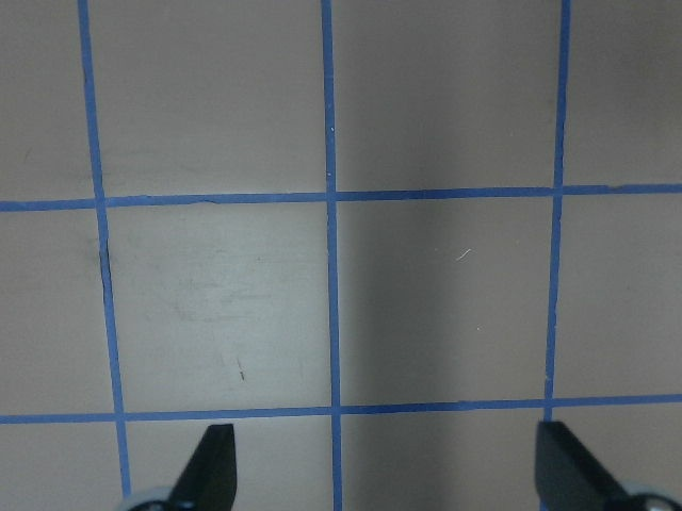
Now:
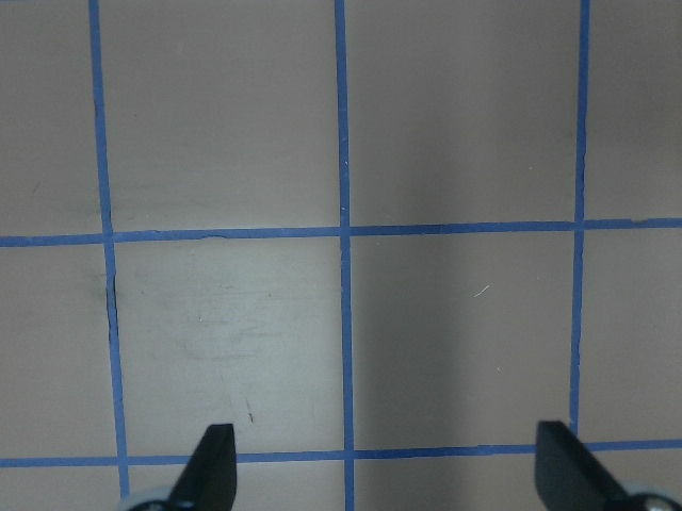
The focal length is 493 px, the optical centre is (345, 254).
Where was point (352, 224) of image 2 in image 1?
[338, 189]
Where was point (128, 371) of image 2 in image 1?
[123, 331]
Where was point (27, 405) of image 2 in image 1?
[25, 364]
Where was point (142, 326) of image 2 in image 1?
[135, 288]
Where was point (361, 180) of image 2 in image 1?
[347, 146]
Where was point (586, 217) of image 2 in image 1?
[565, 183]
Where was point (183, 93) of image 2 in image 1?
[171, 59]
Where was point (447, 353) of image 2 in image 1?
[429, 314]
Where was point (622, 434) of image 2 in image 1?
[595, 391]
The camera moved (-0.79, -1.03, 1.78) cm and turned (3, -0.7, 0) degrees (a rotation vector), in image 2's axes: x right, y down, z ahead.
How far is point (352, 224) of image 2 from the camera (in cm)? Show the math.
In image 1: (338, 189)
Lens distortion: small
Without the rotation = (338, 189) rotated by (-3, 0.7, 0) degrees = (344, 215)
Shift in y = 215 − 224 = -9 px, too small to triangulate
Depth ≈ 50.7 cm
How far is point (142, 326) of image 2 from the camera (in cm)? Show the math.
In image 1: (135, 288)
Lens distortion: small
Without the rotation = (135, 288) rotated by (-3, 0.7, 0) degrees = (141, 314)
Shift in y = 314 − 326 = -12 px
Pixels from centre = 314 − 254 = 60 px
Depth = (focal length × move down − pixels from centre × move ahead) / shift = (493 × (-1.03) − 60 × 1.78) / (-12) = (-507.79 − 106.8) / (-12) = -614.59 / (-12) = 51.2 cm
